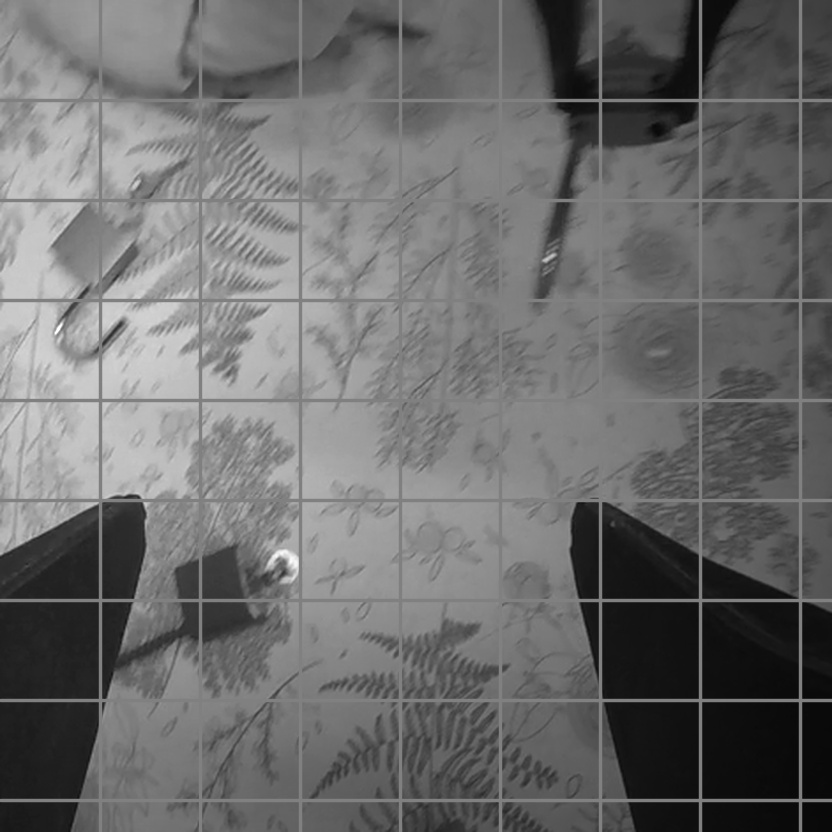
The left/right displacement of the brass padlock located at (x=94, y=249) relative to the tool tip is 13.4 cm to the left.
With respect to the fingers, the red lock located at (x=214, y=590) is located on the left.
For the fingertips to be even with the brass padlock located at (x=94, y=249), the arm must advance 22.2 cm.
